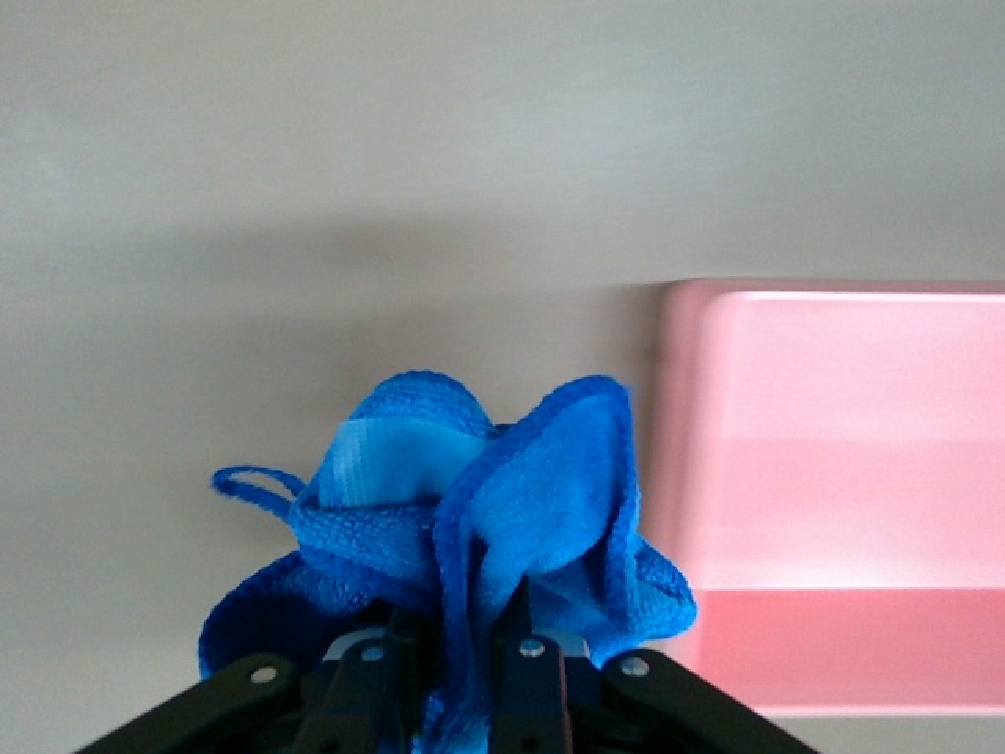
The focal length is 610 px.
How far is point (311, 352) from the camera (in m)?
0.361
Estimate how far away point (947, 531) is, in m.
0.408
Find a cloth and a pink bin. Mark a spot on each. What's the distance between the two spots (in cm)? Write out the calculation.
Cloth: pixel (405, 527), depth ≈ 13.1 cm
Pink bin: pixel (825, 501), depth ≈ 39.8 cm
Gap across the image ≈ 23.7 cm
Depth gap = 39.8 - 13.1 = 26.7 cm
Straight-line distance = √(gap across the image² + depth gap²) = √(23.7² + 26.7²) = 35.7 cm
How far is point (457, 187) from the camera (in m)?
0.334
